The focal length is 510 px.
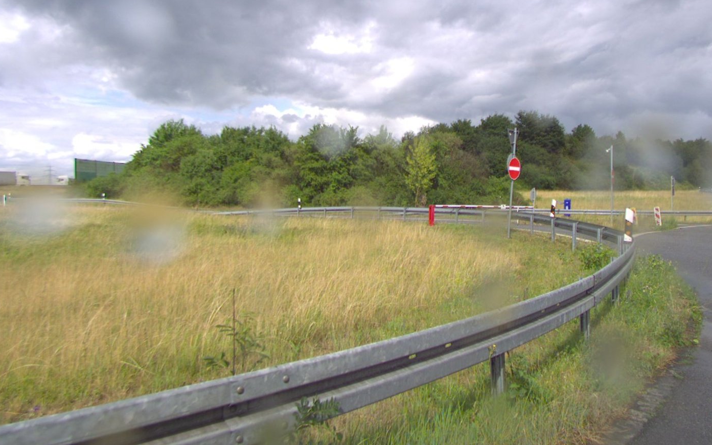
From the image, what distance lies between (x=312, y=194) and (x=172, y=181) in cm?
1832

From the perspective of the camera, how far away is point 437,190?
155 feet

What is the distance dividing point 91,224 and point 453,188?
3141 centimetres

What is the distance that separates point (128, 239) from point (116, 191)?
190ft

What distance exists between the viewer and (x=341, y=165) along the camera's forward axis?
51.3m

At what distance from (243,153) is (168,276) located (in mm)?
53884

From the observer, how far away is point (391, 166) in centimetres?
4896

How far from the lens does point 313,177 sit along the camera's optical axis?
168ft

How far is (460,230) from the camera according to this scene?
2003cm

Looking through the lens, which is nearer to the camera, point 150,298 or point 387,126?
point 150,298

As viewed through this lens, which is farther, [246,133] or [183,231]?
[246,133]

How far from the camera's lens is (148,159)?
7171 cm

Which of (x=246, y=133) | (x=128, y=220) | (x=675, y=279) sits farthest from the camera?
(x=246, y=133)

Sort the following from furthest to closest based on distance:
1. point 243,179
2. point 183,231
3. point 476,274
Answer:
point 243,179
point 183,231
point 476,274

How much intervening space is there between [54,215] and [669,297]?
105 feet

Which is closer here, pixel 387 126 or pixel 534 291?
pixel 534 291

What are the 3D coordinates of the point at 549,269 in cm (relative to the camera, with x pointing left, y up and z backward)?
(-420, -99, -1079)

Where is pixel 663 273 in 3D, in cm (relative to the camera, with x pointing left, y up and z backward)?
(-507, -81, -807)

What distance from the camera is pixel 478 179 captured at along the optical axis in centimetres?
4885

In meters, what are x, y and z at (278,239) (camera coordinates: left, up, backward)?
(3.27, -0.70, -21.99)

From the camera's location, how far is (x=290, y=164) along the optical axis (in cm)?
5629

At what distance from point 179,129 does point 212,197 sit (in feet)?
54.4

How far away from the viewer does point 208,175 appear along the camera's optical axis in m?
59.8
